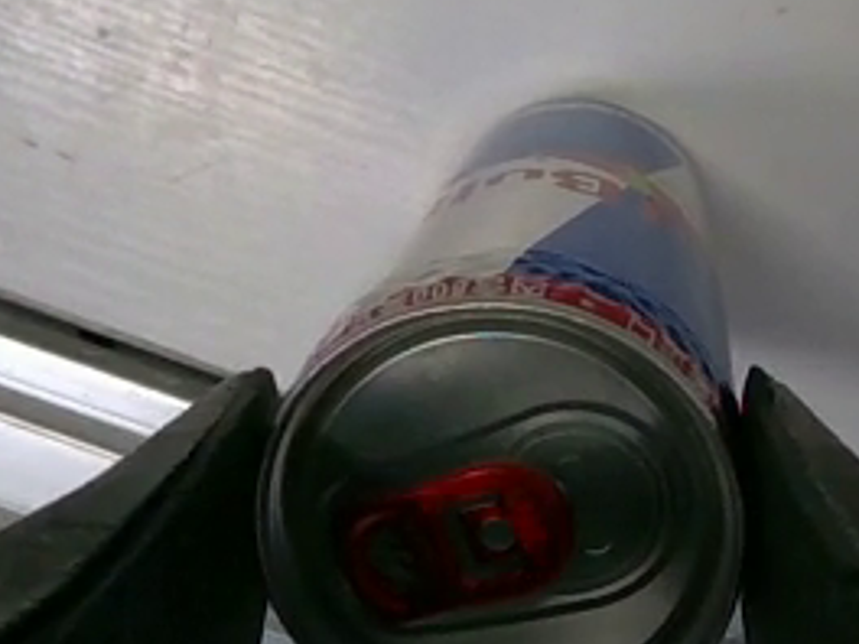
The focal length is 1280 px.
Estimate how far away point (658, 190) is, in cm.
19.6
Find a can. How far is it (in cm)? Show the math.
Location: (502, 518)
Edges: (275, 445), (726, 408)
Apparent size = sqrt((726 - 275)^2 + (445 - 408)^2) = 453 px
Actual size ≈ 4.5 cm
Distance = focal length * actual size / apparent size = 1280 * 4.5 / 453 = 12.7 cm
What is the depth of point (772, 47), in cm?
24.9
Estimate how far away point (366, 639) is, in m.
0.131
